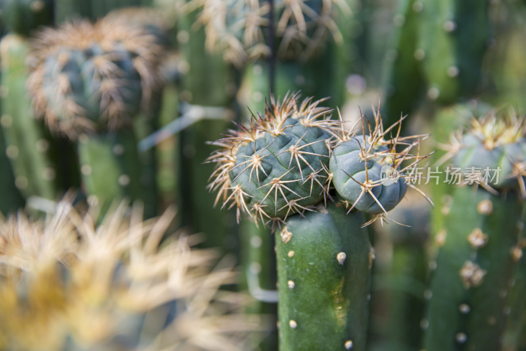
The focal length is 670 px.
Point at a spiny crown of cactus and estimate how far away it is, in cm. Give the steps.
Pixel: (93, 75)
Edges: (32, 96), (161, 51)
Size in pixels = √((161 − 32)² + (96 − 51)²) = 137 px
Real size ≈ 7.8 cm
Depth = focal length × real size / size in pixels = 670 × 7.8 / 137 = 38.1 cm
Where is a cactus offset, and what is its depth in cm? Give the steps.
Pixel: (373, 166)
Edges: (350, 210), (400, 119)
Size in pixels = √((400 − 350)² + (210 − 119)²) = 104 px
Real size ≈ 4.0 cm
Depth = focal length × real size / size in pixels = 670 × 4.0 / 104 = 25.8 cm
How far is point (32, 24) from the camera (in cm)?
43.5
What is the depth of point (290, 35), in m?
0.375
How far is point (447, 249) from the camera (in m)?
0.341
